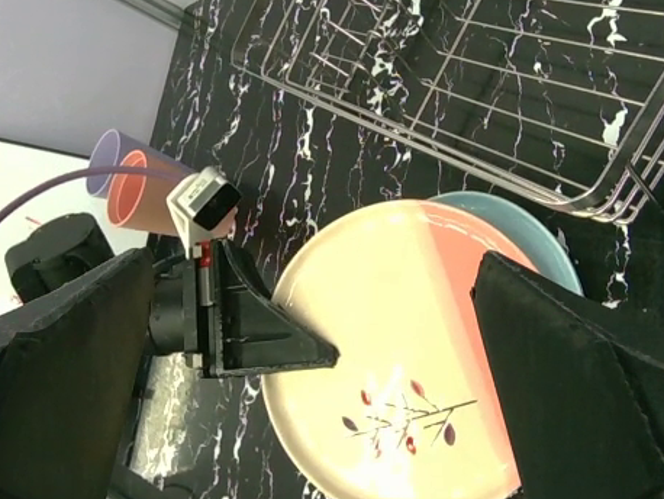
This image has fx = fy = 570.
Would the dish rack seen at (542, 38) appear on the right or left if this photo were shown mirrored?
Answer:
left
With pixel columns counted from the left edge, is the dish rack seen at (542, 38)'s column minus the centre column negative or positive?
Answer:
positive
